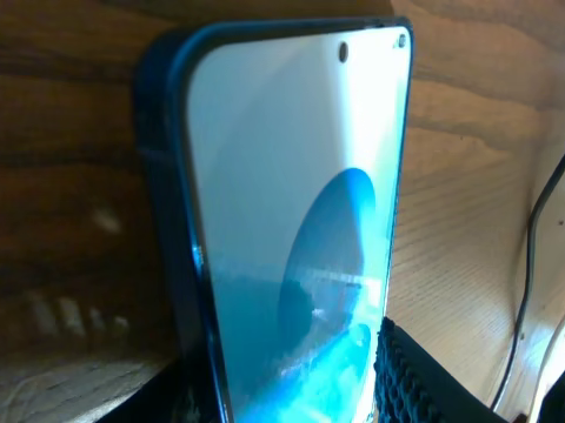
Measured from the camera, pixel (24, 280) is 6.5 centimetres away.
Pixel (457, 322) is at a depth of 20.5 centimetres.
The distance between the camera and pixel (514, 259) comes out to 23.2 centimetres.
The depth of pixel (208, 48) is 5.7 centimetres.
In the real scene, pixel (457, 322) and pixel (208, 48) are separated by 20.2 centimetres, point to point.
